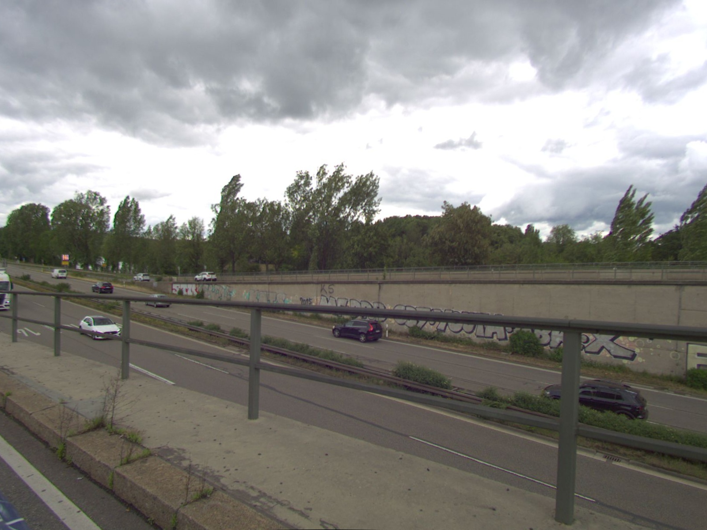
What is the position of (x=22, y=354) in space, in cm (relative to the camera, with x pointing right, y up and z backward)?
(-548, -145, -701)

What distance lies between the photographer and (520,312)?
33.2 metres

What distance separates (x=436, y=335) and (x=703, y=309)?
17.3 meters

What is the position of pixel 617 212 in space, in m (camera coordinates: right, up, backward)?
(22.44, 4.40, -39.02)

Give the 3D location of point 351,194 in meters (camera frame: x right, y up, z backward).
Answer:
(-0.43, 9.95, -64.32)

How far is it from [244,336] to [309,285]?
16.7 metres

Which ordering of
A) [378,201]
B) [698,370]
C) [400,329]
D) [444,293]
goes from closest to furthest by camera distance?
[698,370]
[444,293]
[400,329]
[378,201]

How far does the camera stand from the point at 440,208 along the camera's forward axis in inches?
1880

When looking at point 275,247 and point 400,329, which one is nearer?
point 400,329

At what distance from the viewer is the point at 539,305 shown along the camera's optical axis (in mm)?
32425

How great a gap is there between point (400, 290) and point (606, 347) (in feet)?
53.1

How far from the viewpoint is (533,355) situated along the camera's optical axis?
105 ft

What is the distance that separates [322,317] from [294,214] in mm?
22478

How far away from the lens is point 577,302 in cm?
3092

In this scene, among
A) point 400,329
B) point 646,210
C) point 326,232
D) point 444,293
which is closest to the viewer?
point 444,293

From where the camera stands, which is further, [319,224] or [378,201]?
[378,201]

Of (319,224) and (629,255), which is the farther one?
(319,224)

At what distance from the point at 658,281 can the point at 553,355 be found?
777 centimetres

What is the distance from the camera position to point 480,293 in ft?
115

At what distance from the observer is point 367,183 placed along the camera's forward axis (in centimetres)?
6808

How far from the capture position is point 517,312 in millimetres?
33391

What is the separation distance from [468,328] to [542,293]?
6250 millimetres

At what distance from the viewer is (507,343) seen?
111 feet
